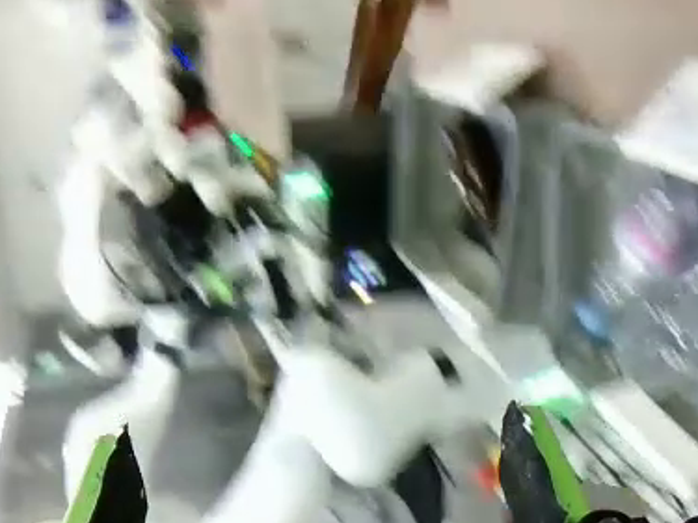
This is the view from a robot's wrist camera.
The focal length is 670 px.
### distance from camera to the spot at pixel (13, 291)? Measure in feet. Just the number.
17.7

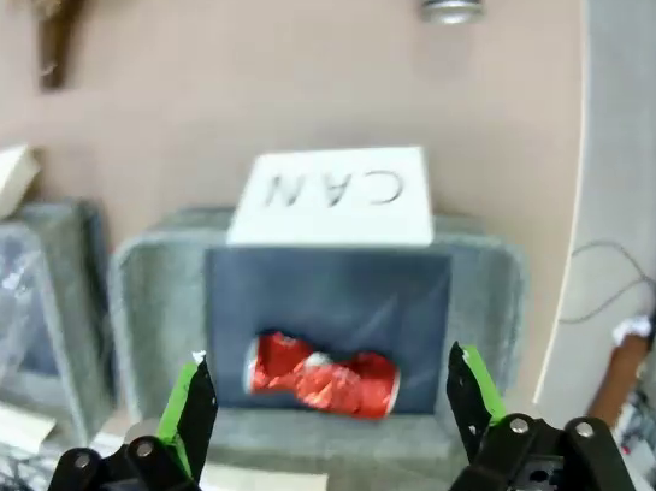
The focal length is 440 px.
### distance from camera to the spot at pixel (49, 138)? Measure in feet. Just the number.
1.2

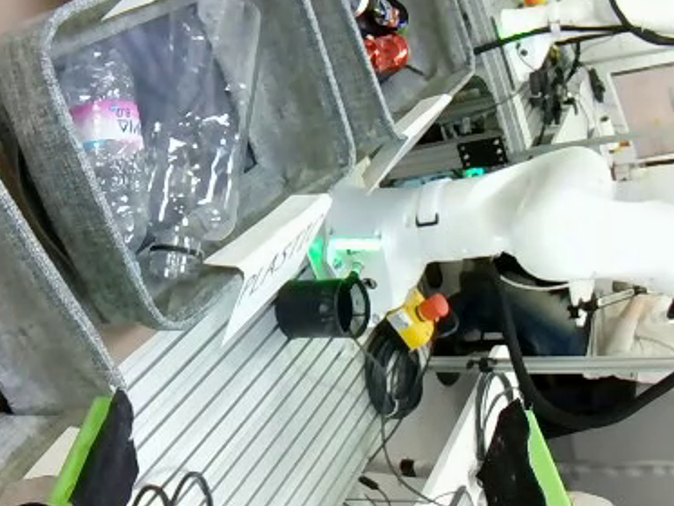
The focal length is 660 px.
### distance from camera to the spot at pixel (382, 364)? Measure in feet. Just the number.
3.4

